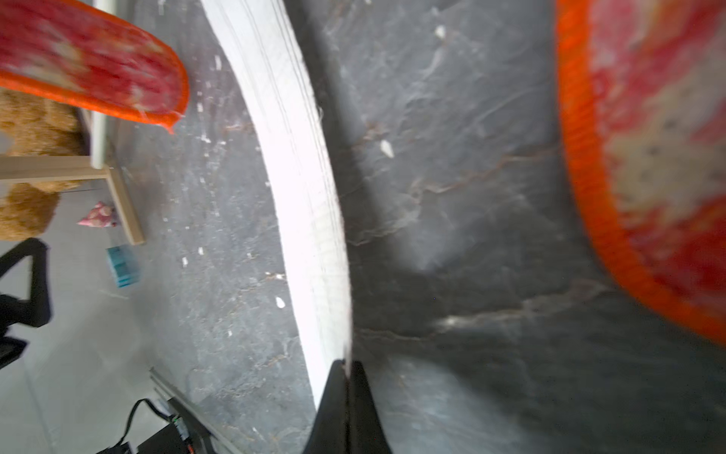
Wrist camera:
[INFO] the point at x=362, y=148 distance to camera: 10.0 centimeters
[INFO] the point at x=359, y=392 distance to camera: 7.4 centimeters
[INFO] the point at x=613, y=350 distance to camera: 6.5 centimeters
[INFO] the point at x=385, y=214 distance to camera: 9.9 centimeters
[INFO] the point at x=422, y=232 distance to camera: 9.1 centimeters
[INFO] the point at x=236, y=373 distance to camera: 24.4 centimeters
